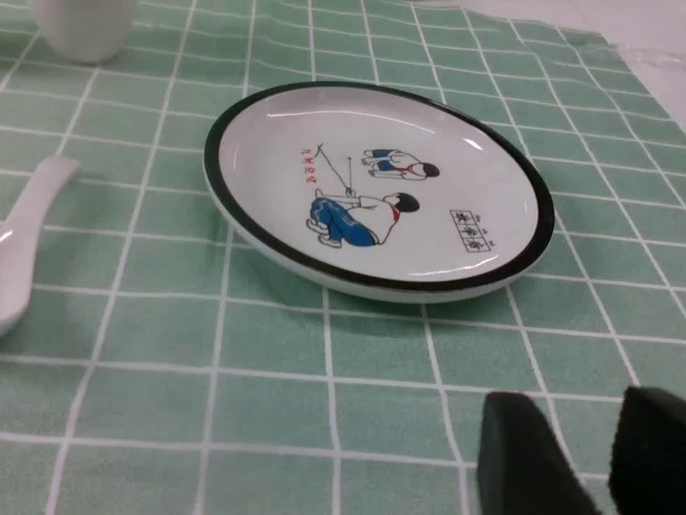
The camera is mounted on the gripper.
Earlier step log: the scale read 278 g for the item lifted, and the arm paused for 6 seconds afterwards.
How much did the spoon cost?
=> The photo doesn't show a price, so I can't tell what the spoon cost.
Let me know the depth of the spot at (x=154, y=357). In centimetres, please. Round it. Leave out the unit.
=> 27
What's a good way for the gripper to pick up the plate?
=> Grip the rim gently, keeping it level.
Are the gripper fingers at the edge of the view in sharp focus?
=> No, the dark gripper fingers look blurry.
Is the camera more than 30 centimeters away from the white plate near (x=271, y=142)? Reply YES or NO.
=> YES
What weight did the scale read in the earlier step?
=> The scale read 278 g.
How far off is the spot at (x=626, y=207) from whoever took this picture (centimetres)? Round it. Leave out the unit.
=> 42
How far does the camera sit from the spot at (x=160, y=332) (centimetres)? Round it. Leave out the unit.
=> 28
